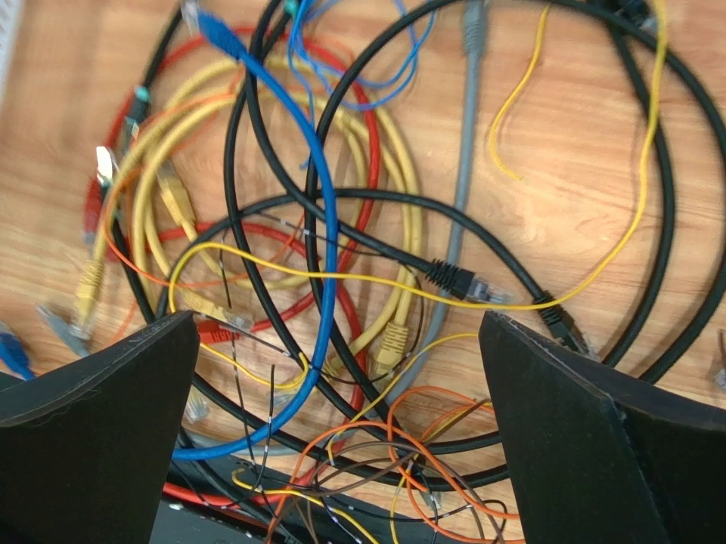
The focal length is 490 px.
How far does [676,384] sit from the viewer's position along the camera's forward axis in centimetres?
24.9

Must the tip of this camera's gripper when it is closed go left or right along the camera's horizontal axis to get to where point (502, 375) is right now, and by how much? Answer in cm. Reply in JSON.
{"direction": "right", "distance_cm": 4.5}

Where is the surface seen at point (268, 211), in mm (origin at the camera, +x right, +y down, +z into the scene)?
(-57, -36, 289)

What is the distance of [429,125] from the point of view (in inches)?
10.99

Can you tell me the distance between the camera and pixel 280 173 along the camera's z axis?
0.263 m

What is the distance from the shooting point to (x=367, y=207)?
10.68 inches

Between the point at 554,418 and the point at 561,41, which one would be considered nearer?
the point at 554,418

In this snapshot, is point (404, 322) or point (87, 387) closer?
point (87, 387)

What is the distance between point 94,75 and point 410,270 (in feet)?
0.828

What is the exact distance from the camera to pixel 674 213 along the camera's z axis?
0.248m

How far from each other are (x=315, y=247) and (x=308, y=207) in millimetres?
22

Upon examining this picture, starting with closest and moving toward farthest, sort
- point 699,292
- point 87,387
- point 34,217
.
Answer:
point 87,387 < point 699,292 < point 34,217

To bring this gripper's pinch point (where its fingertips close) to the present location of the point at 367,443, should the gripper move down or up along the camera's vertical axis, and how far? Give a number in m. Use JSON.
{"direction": "down", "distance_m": 0.074}

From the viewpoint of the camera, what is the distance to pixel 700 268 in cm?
25.2

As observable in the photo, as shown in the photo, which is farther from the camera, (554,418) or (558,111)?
(558,111)

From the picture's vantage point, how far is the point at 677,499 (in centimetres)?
6.4

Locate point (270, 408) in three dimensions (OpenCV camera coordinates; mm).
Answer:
(-52, 76, 269)

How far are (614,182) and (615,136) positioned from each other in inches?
0.98

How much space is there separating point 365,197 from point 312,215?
1.19 inches

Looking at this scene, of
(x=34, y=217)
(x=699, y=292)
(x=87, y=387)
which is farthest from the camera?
(x=34, y=217)

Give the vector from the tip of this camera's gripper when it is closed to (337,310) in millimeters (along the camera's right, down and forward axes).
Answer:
(-7, 5, 130)

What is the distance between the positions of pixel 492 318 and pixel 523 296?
0.134 metres

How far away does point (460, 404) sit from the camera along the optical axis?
265 millimetres

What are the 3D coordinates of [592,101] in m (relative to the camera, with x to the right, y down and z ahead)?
(0.123, -0.092, 0.266)

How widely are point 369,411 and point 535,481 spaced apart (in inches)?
6.31

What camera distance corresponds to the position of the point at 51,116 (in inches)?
12.75

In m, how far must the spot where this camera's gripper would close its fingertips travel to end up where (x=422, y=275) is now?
0.131
